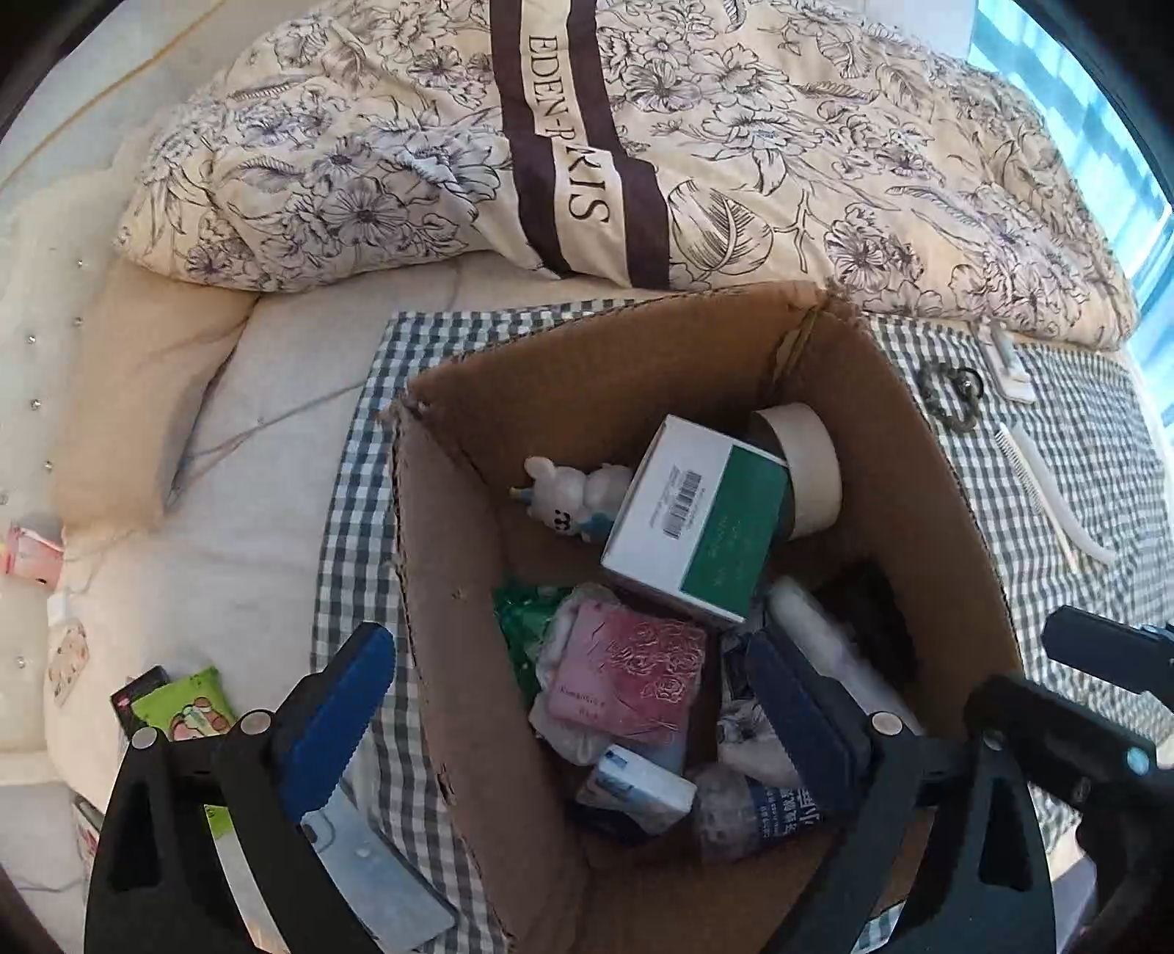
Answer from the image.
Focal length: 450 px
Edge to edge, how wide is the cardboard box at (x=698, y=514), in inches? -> ~3.0 in.
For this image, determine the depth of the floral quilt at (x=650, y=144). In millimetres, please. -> ~347 mm.
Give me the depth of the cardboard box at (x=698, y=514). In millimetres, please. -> ~214 mm.
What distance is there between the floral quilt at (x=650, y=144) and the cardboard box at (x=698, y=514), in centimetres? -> ~38.9 cm.
